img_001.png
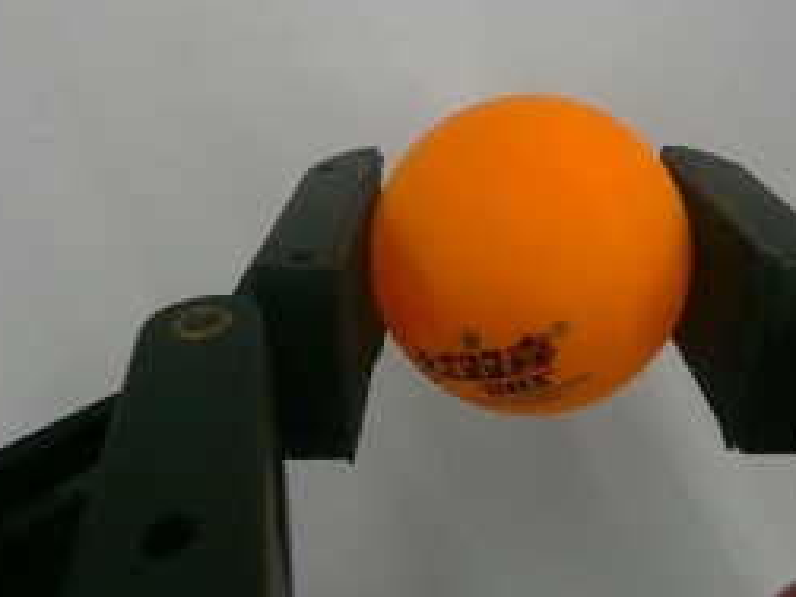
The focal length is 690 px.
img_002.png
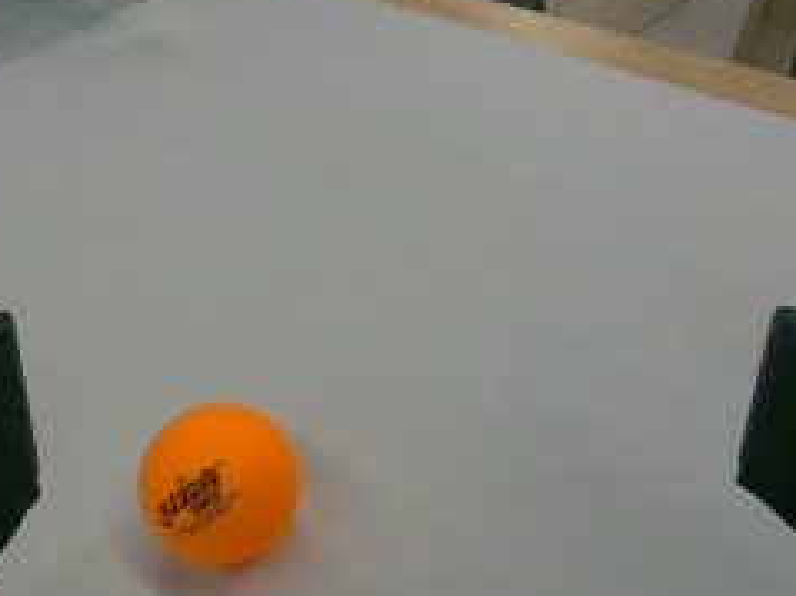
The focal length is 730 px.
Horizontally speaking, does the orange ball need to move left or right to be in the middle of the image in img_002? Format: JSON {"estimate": "right"}
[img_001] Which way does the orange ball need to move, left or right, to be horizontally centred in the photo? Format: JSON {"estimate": "left"}
